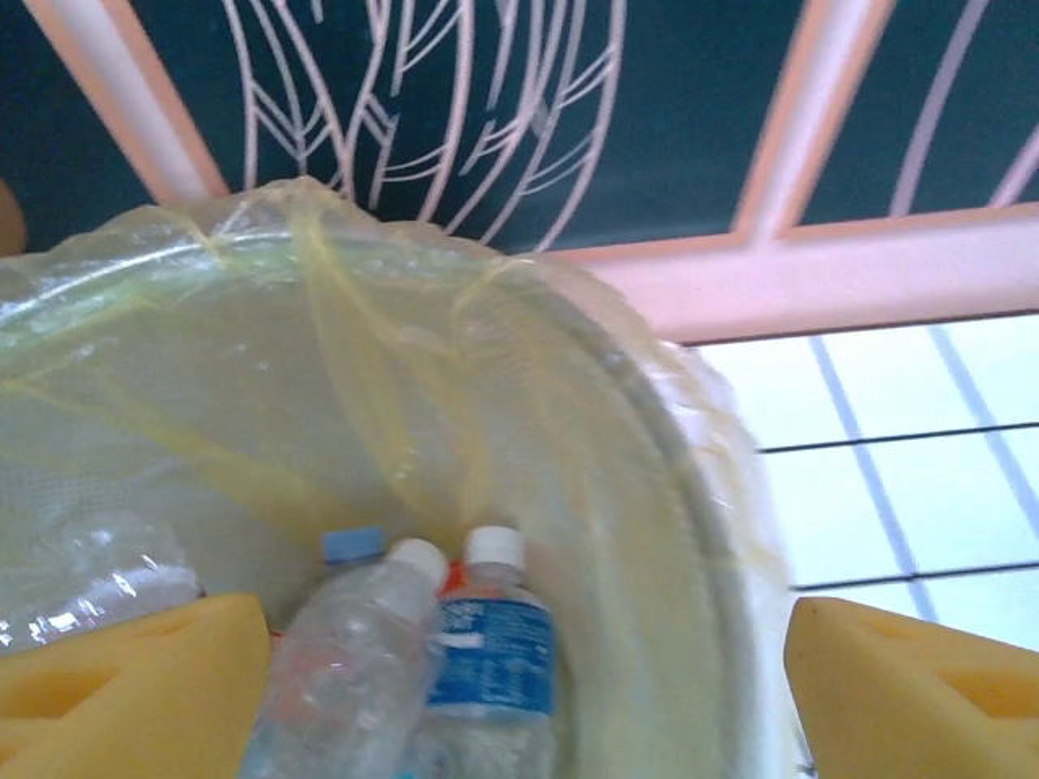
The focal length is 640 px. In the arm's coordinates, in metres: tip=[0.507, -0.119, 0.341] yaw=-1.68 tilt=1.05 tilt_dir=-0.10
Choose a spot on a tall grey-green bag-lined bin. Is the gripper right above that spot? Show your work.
Tall grey-green bag-lined bin: at (650, 471)
Spot straight below the gripper: (528, 755)
Offset right in the image ≈ 0.032 m
Offset up in the image ≈ 0.055 m
Image right, in the arm's axes = (cos(yaw), sin(yaw)) = (cos(-1.68), sin(-1.68)) = (-0.109, -0.994)
Image up, in the arm's axes = (-sin(yaw), cos(yaw)) = (0.994, -0.109)
Move = offset right × image right + offset up × image up = 0.032 × (-0.109, -0.994) + 0.055 × (0.994, -0.109) = (0.051, -0.038) m
Goal = tip + move = (0.507, -0.119) + (0.051, -0.038) = (0.558, -0.157) m
Length of the move = √(0.051² + (-0.038)²) = 0.064 m
Lined up (within 0.02 m)? 0.064 ≥ 0.02, so no
